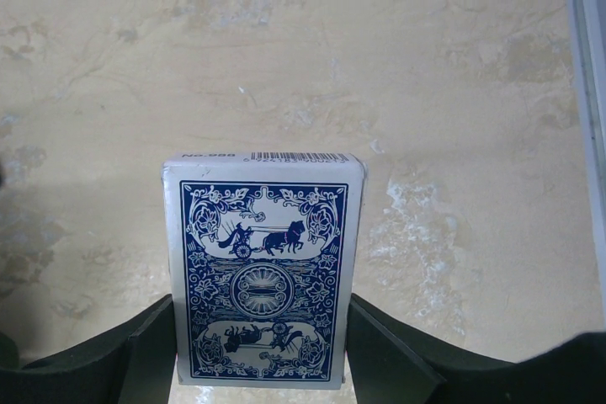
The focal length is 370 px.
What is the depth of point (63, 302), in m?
0.37
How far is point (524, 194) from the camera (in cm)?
30.9
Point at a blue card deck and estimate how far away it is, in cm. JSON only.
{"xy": [263, 208], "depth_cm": 11.9}
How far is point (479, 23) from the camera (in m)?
0.32
